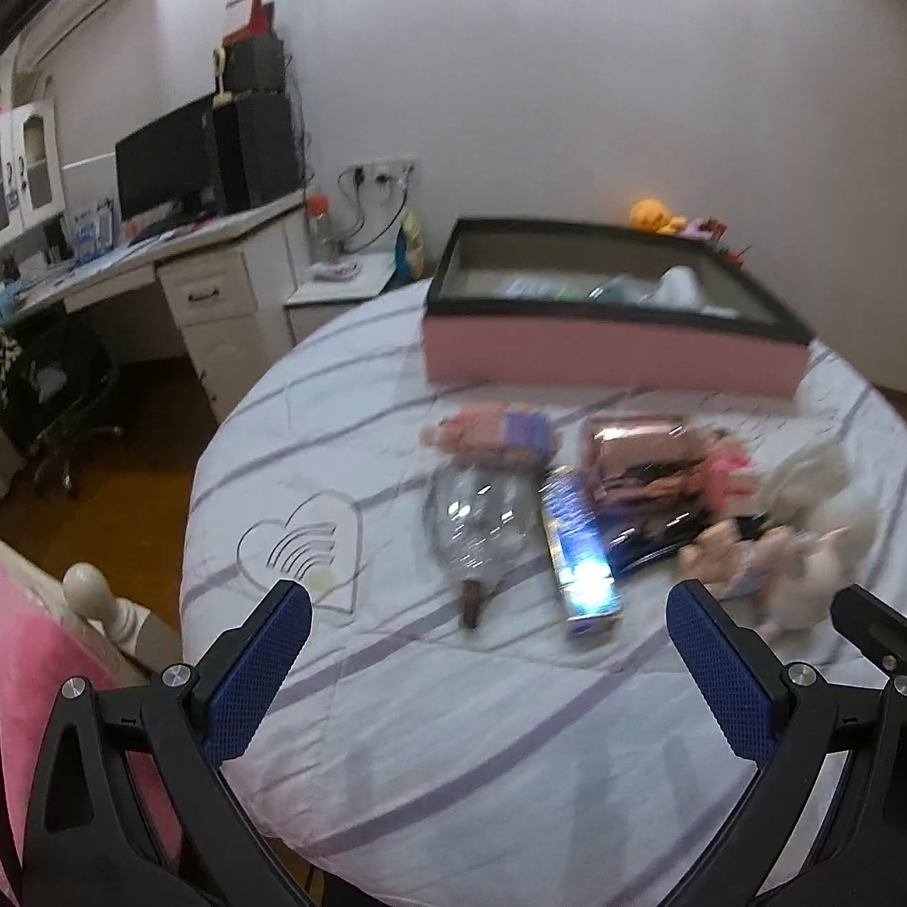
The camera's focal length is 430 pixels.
Do you think the blue box at <578, 558> or the pink box at <606, 352> is closer to the camera?
Answer: blue box
Tell me how wide the blue box at <578, 558> is. I need it in cm. No need to be exact. Digits only.
Answer: 2
Estimate how far the bed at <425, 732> lies from the pink box at <606, 352> in the physical scene. I need it in cm. No need to be exact. Digits only.
Answer: 23
